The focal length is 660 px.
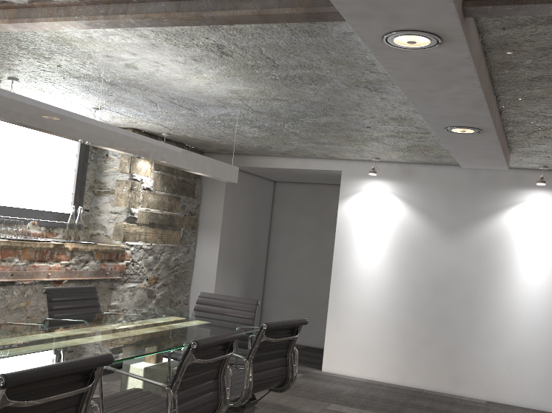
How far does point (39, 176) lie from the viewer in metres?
5.47

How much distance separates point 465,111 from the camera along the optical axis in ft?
11.0

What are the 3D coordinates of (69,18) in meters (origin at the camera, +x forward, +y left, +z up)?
(2.68, 0.84, 0.77)

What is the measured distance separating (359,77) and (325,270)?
4.86 metres

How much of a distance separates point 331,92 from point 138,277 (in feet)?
10.4

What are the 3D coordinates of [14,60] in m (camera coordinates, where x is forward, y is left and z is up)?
(3.85, 1.52, 0.85)

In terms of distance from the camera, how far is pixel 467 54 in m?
2.41

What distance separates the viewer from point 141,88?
426cm

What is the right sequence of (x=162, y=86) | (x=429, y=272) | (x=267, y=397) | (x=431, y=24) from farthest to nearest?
1. (x=429, y=272)
2. (x=267, y=397)
3. (x=162, y=86)
4. (x=431, y=24)

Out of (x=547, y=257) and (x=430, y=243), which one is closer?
(x=547, y=257)

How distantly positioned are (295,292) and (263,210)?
1.10 meters

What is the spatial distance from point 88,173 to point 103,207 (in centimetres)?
34

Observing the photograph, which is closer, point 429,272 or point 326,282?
point 429,272

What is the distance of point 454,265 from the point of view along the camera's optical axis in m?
6.16

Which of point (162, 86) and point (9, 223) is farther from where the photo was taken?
point (9, 223)

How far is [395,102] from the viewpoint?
390 centimetres

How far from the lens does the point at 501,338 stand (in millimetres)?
5952

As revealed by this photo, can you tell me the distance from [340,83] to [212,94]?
968mm

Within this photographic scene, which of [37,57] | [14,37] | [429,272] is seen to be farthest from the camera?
[429,272]

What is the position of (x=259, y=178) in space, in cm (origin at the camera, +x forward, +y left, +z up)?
(795, 20, 34)

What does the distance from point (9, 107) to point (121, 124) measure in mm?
3314

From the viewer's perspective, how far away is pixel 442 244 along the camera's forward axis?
20.4 ft

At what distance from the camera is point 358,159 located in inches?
260
